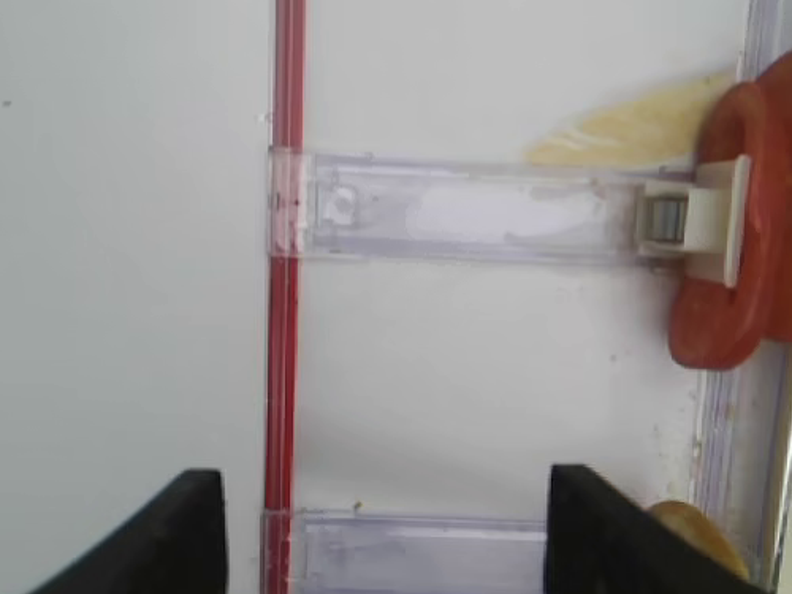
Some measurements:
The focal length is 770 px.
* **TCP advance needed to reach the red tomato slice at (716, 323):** 0.131 m
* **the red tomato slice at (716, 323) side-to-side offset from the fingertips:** 0.107 m to the right
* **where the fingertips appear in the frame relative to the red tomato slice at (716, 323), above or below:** below
